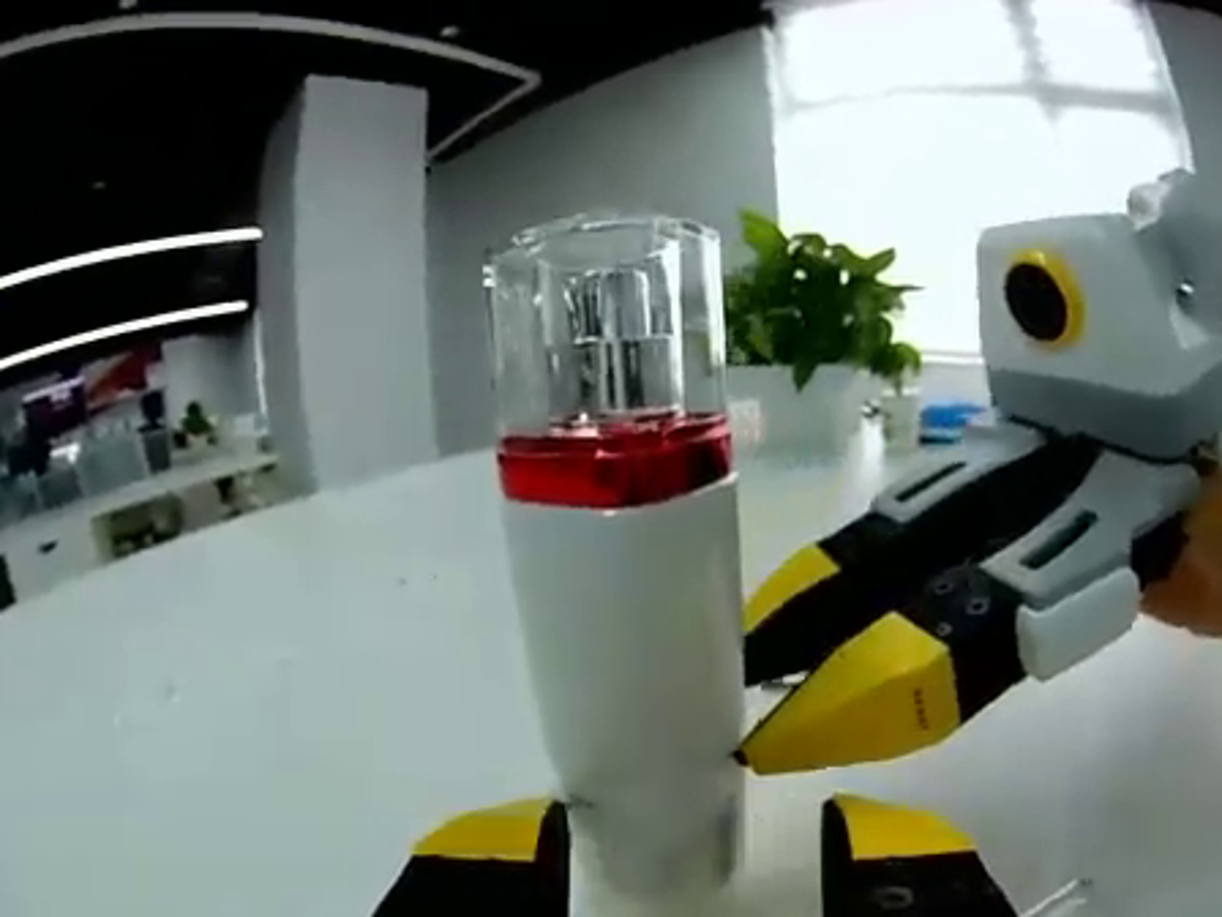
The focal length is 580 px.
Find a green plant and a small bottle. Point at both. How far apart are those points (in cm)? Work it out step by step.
Green plant: at (811, 301), depth ≈ 76.6 cm
Small bottle: at (606, 301), depth ≈ 9.2 cm
Offset in the image plane ≈ 36.0 cm
Depth offset = 76.6 − 9.2 = 67.4 cm
Distance = √(offset in the image plane² + depth offset²) = √(36.0² + 67.4²) = 76.4 cm
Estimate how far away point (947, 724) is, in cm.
11.0
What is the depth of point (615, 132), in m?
2.279
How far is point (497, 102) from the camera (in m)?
2.442
